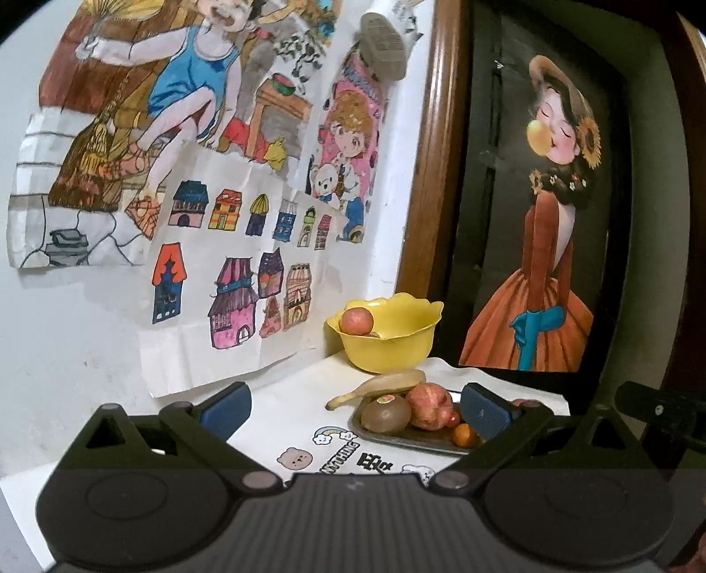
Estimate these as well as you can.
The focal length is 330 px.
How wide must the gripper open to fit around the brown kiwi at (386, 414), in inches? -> approx. 2.4 in
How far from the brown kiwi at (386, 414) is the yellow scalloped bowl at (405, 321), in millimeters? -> approx. 351 mm
